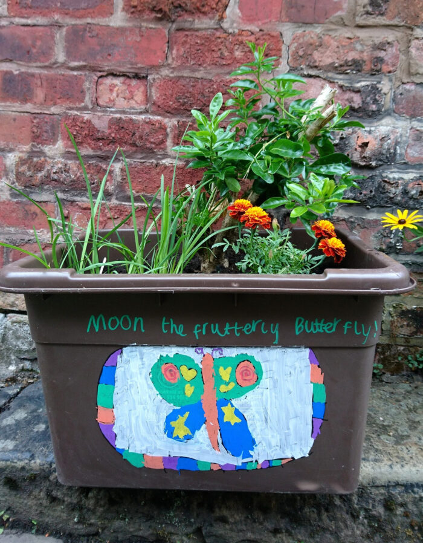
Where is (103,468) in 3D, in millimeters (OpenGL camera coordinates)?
(-234, -424, -897)

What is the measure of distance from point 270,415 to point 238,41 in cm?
104

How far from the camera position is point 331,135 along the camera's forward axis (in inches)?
50.1

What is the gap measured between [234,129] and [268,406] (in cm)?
77

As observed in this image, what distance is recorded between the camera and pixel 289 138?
1049 mm

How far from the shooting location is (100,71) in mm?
1247

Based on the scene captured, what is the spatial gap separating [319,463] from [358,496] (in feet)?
0.88

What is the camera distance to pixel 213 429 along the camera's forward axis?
33.7 inches

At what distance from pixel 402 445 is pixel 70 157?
50.4 inches

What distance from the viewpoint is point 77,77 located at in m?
1.25

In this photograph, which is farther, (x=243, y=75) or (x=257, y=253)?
(x=243, y=75)

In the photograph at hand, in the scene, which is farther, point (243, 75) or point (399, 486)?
point (243, 75)

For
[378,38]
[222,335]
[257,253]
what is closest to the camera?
[222,335]

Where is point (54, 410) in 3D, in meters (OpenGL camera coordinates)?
(-0.33, -0.29, -0.87)

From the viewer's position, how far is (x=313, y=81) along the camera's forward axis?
4.09 feet

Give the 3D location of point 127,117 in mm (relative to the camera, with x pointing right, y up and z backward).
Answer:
(-256, 471, -1274)

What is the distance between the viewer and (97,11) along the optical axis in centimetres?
121

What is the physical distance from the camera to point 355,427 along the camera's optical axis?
85 centimetres

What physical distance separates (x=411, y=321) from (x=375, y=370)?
0.21 metres

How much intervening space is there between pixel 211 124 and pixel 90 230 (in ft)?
1.45

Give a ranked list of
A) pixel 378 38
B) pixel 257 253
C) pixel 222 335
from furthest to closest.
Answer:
pixel 378 38 → pixel 257 253 → pixel 222 335

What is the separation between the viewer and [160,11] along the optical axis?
3.95ft
